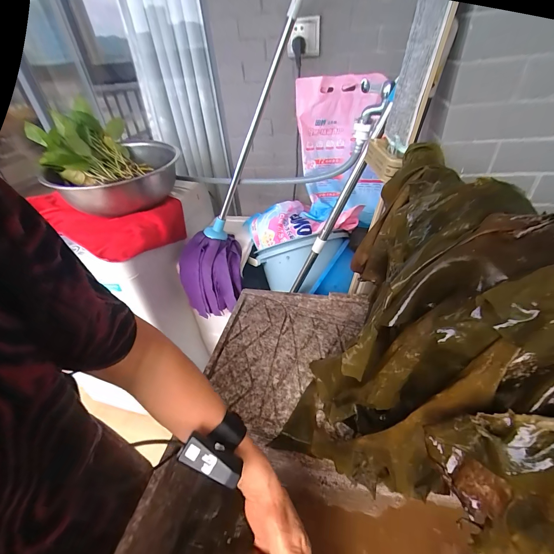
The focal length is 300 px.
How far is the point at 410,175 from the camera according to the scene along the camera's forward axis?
17.19 inches

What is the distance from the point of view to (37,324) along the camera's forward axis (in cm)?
22.2

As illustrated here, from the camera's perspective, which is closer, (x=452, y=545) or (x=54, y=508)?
(x=54, y=508)

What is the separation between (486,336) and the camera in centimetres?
26.8

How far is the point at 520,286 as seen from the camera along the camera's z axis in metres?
0.239

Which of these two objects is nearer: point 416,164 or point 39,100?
point 416,164

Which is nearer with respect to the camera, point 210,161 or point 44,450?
point 44,450

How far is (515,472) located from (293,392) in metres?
0.370

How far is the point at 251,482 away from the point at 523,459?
280 millimetres

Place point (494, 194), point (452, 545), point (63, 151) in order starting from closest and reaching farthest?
1. point (494, 194)
2. point (452, 545)
3. point (63, 151)

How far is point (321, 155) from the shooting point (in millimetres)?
917

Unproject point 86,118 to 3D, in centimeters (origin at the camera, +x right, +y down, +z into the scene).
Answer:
(-60.6, -50.3, 95.9)

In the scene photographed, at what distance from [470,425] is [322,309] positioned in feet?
1.527

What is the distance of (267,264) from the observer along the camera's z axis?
932 mm

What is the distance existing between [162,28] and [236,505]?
4.557ft

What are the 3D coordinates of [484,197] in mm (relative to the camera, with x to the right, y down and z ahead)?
(214, -82, 311)

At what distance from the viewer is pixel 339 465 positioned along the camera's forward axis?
42.5cm

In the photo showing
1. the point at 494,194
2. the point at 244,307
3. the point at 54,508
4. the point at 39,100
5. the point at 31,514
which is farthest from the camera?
the point at 39,100

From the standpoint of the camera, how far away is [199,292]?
93.8 centimetres

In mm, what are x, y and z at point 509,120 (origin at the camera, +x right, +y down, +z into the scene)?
(332, -223, 430)

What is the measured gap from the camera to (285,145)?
3.169ft

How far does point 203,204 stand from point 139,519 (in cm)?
92.3

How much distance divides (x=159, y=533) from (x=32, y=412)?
351 mm
